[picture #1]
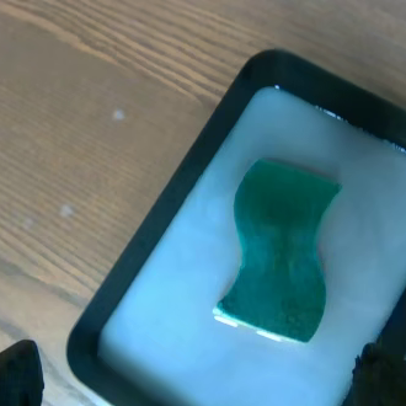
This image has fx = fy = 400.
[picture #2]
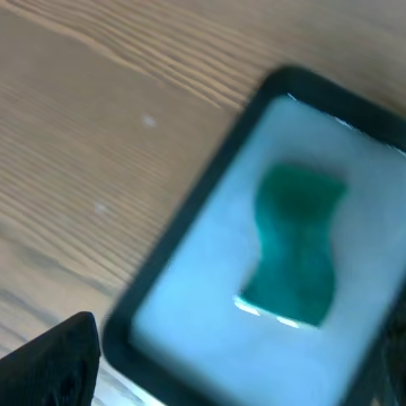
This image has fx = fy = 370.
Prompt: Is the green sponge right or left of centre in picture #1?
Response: Right

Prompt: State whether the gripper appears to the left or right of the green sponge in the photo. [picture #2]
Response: Left

